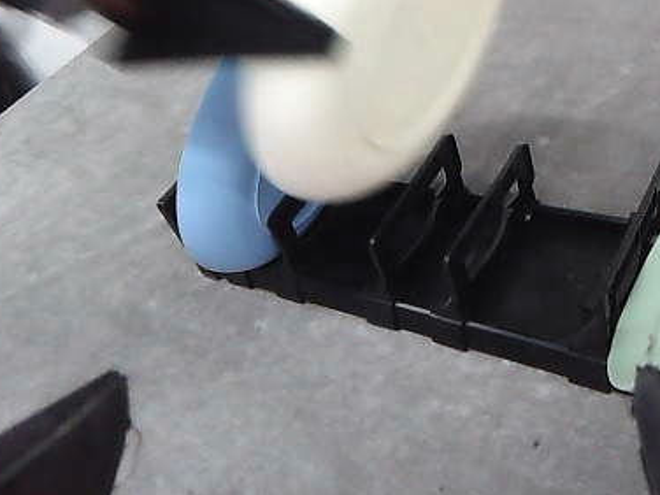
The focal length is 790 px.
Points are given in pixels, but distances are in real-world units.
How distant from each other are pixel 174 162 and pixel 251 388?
30.2cm

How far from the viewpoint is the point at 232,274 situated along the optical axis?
0.59 m

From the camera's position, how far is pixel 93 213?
0.74 metres

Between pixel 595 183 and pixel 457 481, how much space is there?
234mm

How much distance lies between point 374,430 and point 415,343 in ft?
0.21

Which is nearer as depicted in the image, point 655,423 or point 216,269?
point 655,423

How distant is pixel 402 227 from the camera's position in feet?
1.66

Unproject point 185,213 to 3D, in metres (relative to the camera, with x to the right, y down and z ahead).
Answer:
(-0.086, -0.021, 0.478)

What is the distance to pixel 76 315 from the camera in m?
0.64

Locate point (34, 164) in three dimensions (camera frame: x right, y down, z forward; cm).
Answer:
(-30.5, -8.7, 84.3)

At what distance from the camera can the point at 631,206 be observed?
1.688 feet

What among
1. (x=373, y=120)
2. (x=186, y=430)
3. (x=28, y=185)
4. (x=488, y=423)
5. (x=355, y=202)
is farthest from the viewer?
(x=28, y=185)

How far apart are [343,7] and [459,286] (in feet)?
0.68

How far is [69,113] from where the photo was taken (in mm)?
902

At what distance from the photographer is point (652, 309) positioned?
427mm

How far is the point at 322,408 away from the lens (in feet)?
1.61

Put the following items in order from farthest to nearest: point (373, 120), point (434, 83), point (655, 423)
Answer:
point (434, 83)
point (373, 120)
point (655, 423)

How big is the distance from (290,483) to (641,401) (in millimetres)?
366

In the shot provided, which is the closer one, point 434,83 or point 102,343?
point 434,83

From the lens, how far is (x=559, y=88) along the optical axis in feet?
2.05

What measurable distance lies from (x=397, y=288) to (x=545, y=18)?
34.1cm

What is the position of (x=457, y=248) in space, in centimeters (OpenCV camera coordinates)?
(7.2, 0.1, 44.4)
